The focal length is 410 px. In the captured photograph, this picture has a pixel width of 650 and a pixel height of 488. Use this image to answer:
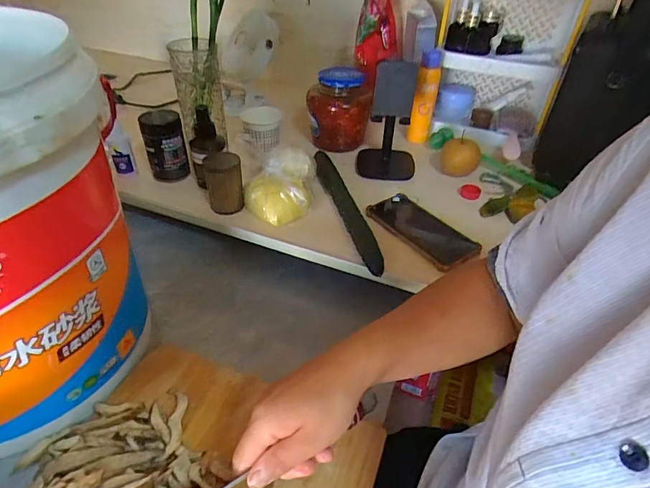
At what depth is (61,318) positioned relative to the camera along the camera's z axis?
36.6cm

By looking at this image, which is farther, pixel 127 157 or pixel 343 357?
pixel 127 157

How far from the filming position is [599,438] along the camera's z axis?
0.198 metres

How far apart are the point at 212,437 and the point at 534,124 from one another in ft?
2.634

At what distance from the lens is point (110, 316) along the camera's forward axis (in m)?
0.428

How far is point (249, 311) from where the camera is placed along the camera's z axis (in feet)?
1.946

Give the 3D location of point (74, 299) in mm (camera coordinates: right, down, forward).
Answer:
(-227, 50, 374)

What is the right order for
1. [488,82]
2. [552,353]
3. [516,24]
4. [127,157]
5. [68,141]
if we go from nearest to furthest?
[552,353], [68,141], [127,157], [516,24], [488,82]

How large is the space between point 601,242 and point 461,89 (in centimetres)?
78.1

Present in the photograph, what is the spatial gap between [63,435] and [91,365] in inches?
2.96

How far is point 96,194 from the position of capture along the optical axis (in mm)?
442

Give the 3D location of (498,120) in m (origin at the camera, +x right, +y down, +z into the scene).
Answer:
(0.368, -0.263, 0.873)

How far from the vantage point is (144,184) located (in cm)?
69.5

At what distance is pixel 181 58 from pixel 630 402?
0.685 m

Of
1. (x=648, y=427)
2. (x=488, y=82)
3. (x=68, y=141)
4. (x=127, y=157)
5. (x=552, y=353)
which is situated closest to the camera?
(x=648, y=427)

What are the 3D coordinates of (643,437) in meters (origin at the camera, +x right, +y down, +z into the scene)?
(0.144, 0.087, 0.186)

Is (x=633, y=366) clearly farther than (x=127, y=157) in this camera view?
No

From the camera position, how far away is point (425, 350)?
14.00 inches

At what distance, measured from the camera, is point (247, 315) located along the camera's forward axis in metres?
0.586

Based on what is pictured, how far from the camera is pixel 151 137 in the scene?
66.1 cm

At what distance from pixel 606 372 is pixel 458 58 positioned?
2.583ft

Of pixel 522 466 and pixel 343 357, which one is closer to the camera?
pixel 522 466
